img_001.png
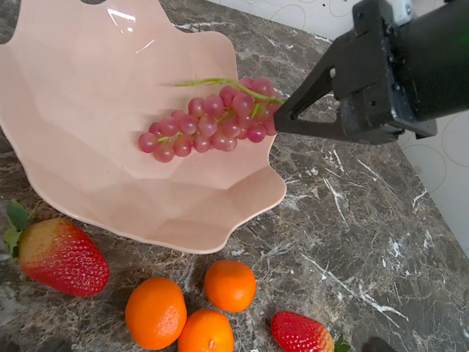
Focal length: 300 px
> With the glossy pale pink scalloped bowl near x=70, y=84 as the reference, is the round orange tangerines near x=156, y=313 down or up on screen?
Down.
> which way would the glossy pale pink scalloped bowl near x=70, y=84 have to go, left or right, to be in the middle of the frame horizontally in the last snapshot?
Right.
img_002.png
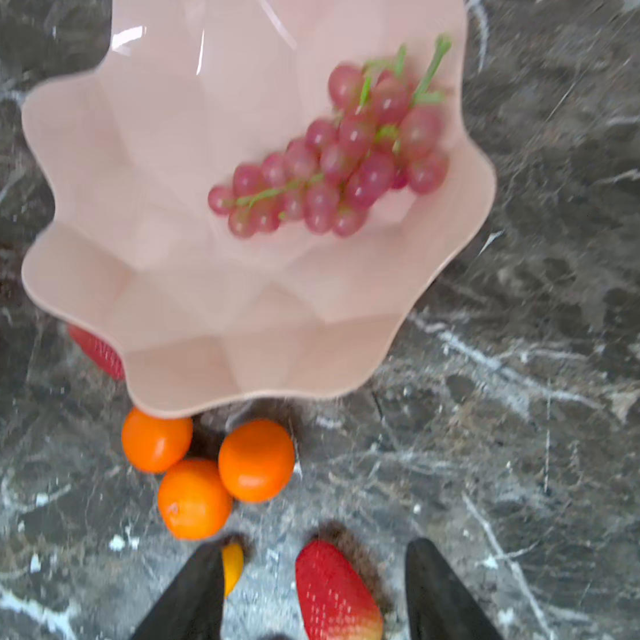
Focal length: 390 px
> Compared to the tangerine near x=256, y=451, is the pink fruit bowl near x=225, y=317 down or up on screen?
Up.
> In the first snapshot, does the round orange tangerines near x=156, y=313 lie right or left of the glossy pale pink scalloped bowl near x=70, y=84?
Right.
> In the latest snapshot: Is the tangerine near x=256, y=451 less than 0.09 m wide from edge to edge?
Yep.
